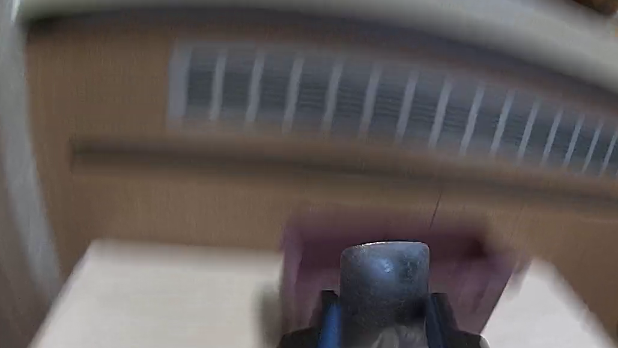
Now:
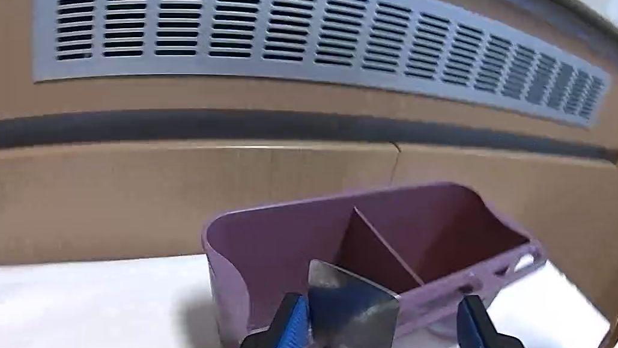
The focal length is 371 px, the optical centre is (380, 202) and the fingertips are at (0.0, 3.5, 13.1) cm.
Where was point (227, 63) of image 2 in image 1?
[308, 119]
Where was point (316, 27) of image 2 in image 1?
[369, 101]
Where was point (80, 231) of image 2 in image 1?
[189, 229]
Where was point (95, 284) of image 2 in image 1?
[195, 270]
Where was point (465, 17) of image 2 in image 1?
[487, 94]
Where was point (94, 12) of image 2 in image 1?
[215, 76]
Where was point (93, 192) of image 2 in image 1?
[203, 199]
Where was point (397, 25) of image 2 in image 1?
[432, 100]
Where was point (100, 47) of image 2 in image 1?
[218, 100]
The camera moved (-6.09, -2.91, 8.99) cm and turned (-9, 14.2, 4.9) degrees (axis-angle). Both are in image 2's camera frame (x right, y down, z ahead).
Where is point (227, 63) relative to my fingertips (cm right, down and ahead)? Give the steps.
Match in image 1: (308, 119)
Lens distortion: too large to triangulate
Depth by eye ≈ 22.0 cm
Right of the camera ≈ -10.2 cm
Down from the camera ≈ -9.3 cm
Offset = (right, down, depth) - fingertips = (-10.2, -9.3, 22.0) - (0.0, 3.5, 13.1) = (-10.2, -12.8, 8.9) cm
Would the fingertips close on that exact spot? no
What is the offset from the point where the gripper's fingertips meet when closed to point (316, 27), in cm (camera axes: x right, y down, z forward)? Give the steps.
Match in image 1: (369, 101)
Lens distortion: too large to triangulate
Depth by eye ≈ 23.2 cm
Right of the camera ≈ -4.4 cm
Down from the camera ≈ -12.1 cm
Offset = (right, down, depth) - fingertips = (-4.4, -12.1, 23.2) - (0.0, 3.5, 13.1) = (-4.4, -15.6, 10.1) cm
Would the fingertips close on that exact spot? no
